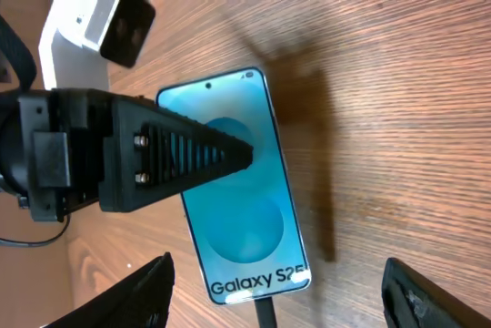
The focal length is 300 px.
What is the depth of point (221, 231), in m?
0.188
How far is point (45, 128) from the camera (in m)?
0.134
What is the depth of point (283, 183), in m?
0.189
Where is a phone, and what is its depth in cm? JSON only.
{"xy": [249, 219], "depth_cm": 18.8}
